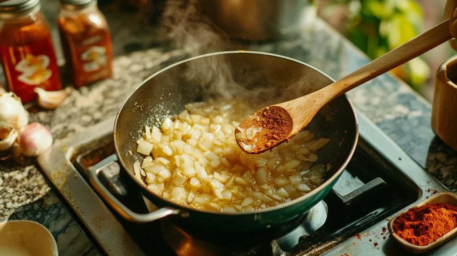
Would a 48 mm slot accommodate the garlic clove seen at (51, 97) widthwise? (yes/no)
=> Yes.
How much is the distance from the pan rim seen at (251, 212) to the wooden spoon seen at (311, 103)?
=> 15.8 cm.
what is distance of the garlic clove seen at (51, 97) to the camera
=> 79.2 cm.
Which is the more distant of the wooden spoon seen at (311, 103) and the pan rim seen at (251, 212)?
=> The wooden spoon.
